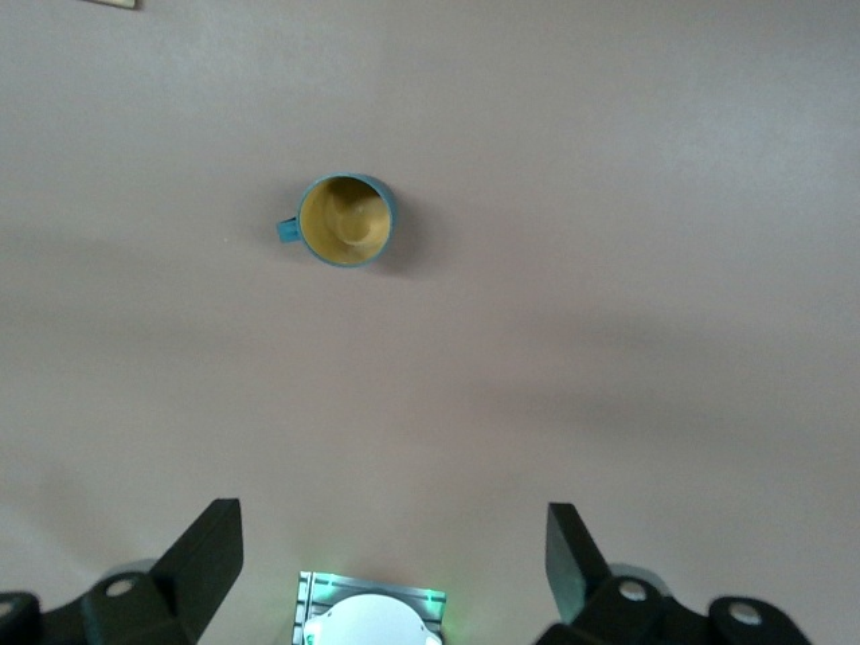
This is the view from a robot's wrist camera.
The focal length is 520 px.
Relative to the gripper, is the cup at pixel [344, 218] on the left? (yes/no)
Yes
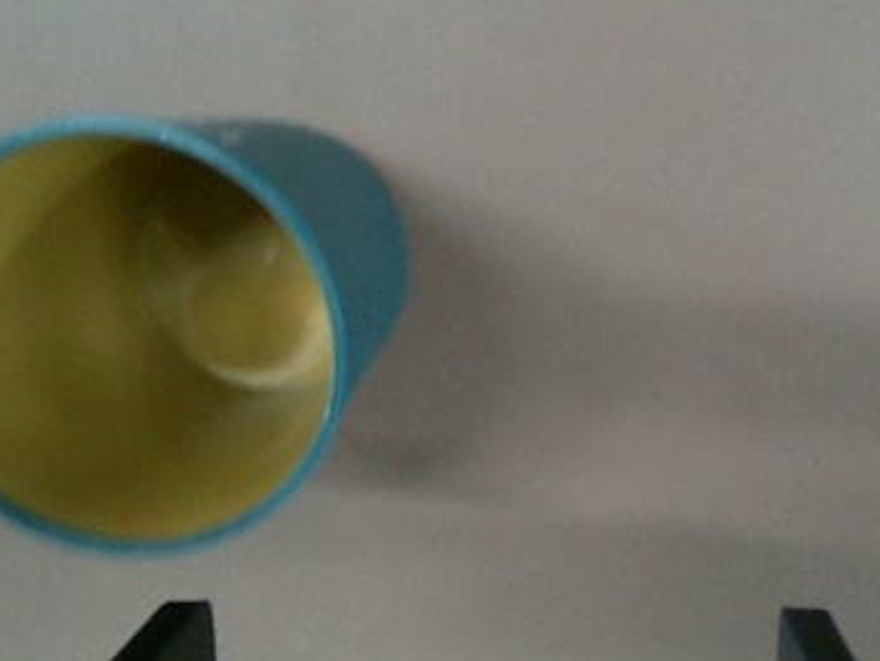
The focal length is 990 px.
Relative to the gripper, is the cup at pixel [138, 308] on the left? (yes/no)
Yes
